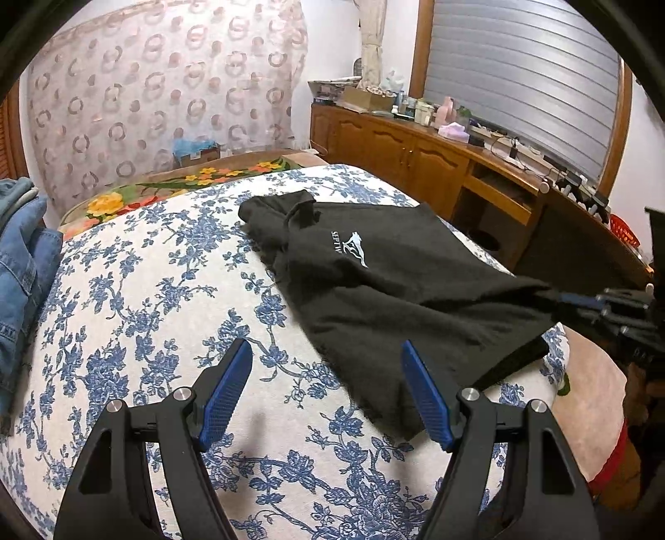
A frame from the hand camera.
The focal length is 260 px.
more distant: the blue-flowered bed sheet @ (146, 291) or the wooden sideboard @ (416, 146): The wooden sideboard.
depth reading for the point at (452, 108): 1.154 m.
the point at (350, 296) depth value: 0.183 m.
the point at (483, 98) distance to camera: 1.093 m.
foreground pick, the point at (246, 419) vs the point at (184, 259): The point at (246, 419).
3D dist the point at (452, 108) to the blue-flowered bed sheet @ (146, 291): 1.689 m.
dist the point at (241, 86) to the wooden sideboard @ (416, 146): 1.362 m.
